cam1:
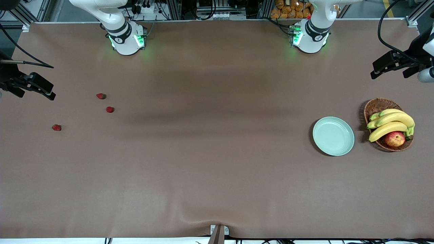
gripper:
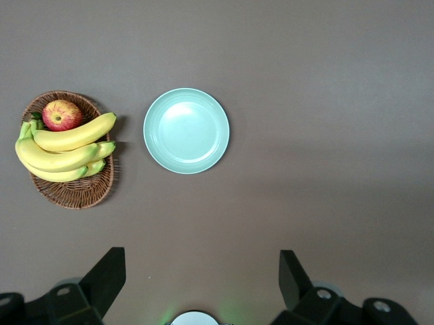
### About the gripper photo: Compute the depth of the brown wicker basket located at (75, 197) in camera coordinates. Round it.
0.65 meters

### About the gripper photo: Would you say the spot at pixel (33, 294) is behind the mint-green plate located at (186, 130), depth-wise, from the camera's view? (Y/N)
Y

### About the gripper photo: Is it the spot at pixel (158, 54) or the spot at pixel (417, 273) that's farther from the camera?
the spot at pixel (417, 273)

